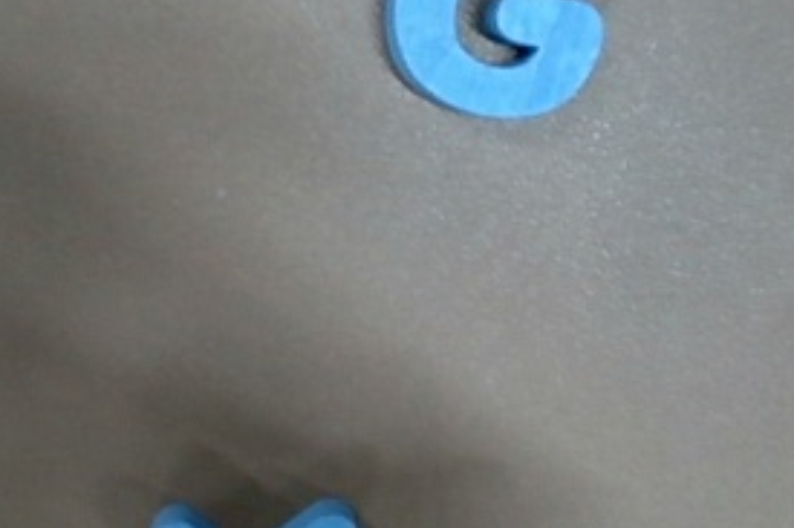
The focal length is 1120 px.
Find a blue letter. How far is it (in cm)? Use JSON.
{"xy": [558, 33], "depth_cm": 16.1}
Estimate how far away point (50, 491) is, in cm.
16.8
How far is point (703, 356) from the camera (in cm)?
17.3
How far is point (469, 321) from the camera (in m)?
0.170
